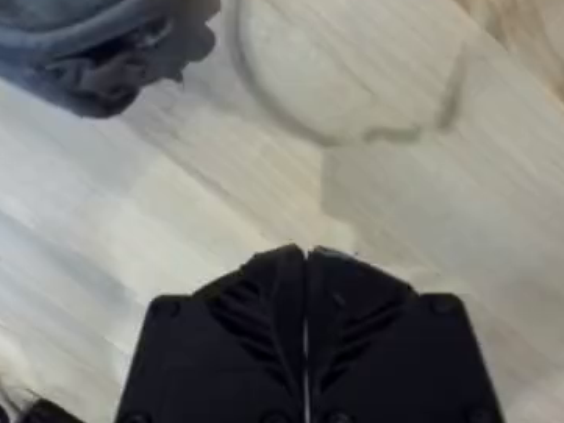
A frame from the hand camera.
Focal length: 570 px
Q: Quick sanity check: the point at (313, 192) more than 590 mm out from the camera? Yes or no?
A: No.
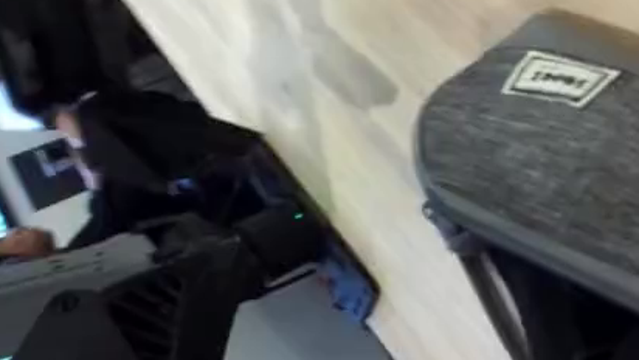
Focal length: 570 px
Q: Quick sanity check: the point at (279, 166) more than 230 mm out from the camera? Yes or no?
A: Yes.
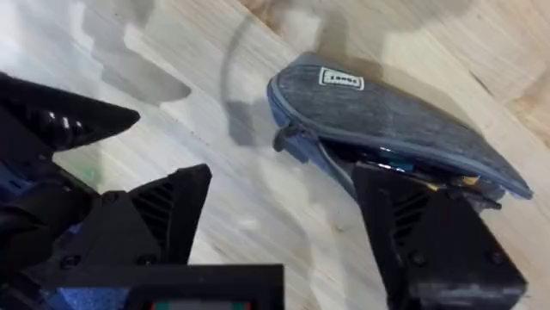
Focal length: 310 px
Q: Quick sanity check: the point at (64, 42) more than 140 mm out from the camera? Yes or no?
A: Yes.
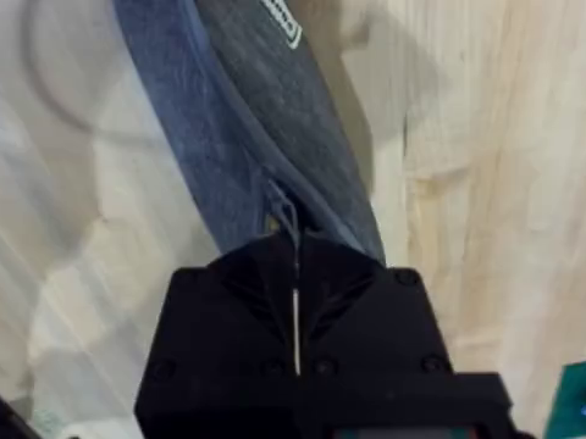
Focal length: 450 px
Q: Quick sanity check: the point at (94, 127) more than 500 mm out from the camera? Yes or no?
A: No.
